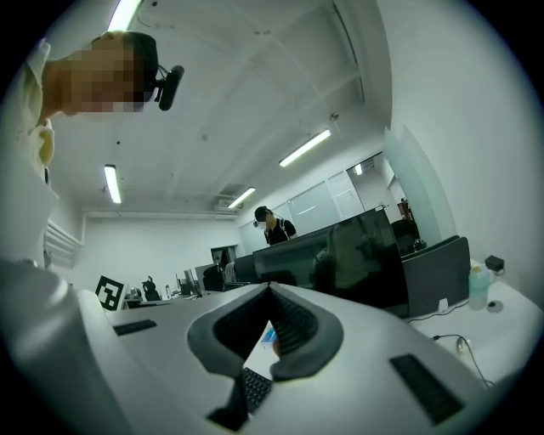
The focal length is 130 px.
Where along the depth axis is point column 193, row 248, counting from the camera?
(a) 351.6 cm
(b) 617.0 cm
a
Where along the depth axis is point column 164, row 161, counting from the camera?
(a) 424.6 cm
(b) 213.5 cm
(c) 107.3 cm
b
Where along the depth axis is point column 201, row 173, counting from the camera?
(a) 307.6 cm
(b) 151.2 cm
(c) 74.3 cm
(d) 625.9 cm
a
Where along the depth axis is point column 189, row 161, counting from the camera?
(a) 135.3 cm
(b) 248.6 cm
b
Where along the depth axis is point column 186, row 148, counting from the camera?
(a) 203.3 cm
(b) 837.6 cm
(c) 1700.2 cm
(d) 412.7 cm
a
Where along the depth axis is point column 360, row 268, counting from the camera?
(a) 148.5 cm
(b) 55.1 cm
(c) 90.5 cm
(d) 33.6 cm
d
